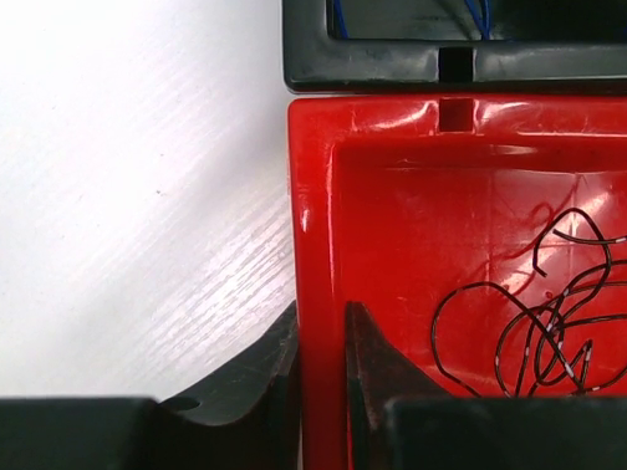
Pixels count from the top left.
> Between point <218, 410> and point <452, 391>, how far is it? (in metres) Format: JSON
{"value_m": 0.135}
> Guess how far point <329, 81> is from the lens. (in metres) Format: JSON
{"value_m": 0.097}
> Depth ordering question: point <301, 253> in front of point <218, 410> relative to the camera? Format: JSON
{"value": false}
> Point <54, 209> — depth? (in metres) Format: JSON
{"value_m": 0.192}
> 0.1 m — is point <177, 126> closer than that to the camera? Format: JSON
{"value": false}
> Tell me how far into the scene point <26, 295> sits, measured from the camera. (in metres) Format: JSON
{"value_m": 0.196}
